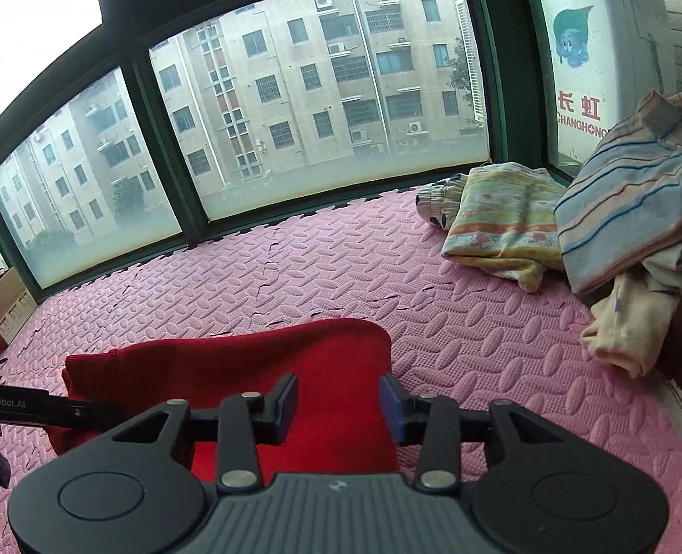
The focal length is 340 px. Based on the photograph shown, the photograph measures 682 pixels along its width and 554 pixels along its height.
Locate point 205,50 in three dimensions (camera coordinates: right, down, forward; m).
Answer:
(-0.231, -0.397, 0.455)

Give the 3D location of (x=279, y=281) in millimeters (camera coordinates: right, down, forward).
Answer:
(-75, 5, 411)

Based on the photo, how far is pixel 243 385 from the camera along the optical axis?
0.673 ft

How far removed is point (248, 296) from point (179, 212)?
0.300 m

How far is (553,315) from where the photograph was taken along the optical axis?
0.250m

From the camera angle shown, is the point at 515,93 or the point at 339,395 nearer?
the point at 339,395

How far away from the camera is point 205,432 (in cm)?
8.2

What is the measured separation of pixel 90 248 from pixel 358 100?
2.224 feet

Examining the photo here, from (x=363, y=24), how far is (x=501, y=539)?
0.625m

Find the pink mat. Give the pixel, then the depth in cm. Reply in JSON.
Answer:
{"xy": [384, 266], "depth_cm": 38.1}

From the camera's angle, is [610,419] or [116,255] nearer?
[610,419]

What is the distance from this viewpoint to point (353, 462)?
138 millimetres

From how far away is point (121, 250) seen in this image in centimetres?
65.7

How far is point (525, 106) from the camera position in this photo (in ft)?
1.547

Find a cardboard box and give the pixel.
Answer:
[1, 302]

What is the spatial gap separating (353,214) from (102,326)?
0.440 meters

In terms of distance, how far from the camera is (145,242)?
65.1cm

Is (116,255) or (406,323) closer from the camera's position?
(406,323)

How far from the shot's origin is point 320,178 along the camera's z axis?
0.604 m
